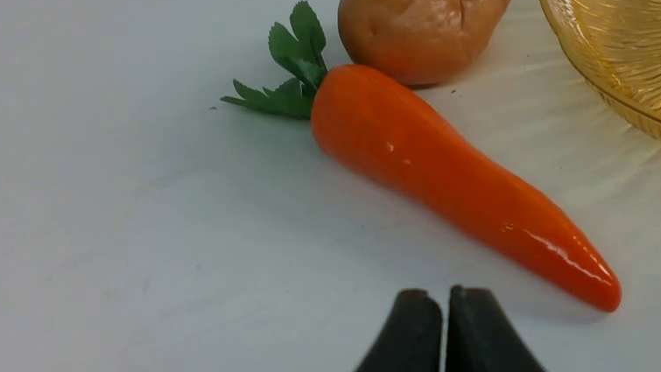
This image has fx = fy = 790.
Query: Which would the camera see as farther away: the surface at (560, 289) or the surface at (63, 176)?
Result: The surface at (63, 176)
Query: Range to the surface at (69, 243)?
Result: 0.321m
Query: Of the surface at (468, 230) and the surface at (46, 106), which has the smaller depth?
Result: The surface at (468, 230)
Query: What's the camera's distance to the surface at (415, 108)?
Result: 0.292m
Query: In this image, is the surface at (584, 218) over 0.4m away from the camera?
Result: No
